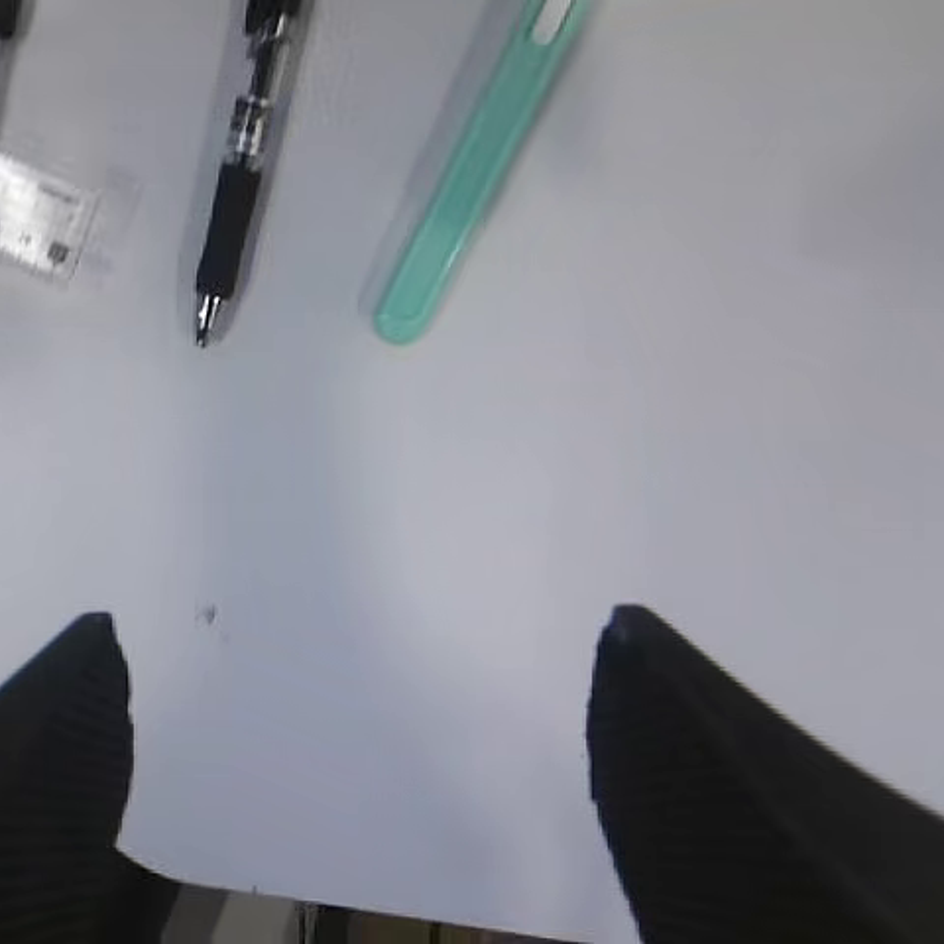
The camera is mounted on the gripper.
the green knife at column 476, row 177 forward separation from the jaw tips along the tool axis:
17.5cm.
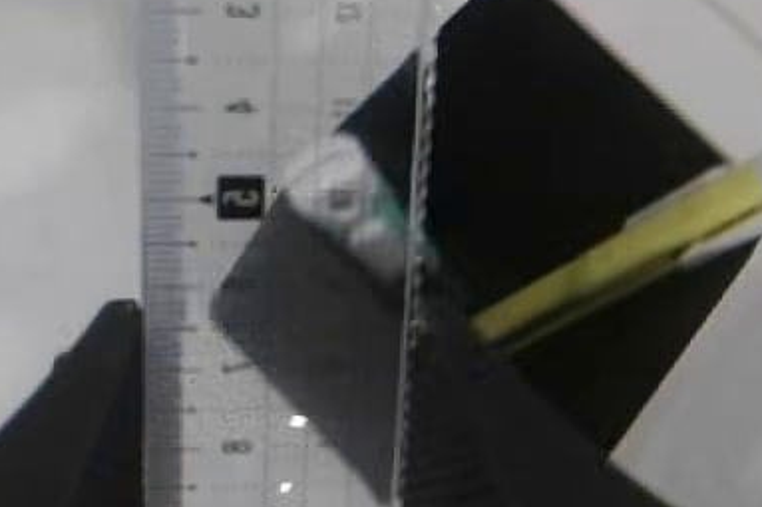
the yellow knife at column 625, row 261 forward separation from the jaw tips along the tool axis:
7.4cm.
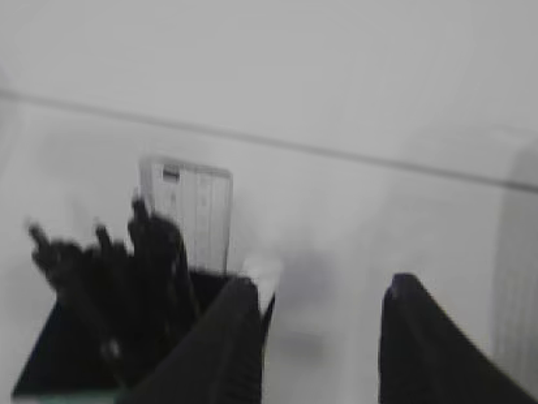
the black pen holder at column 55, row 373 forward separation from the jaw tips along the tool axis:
6.9cm.
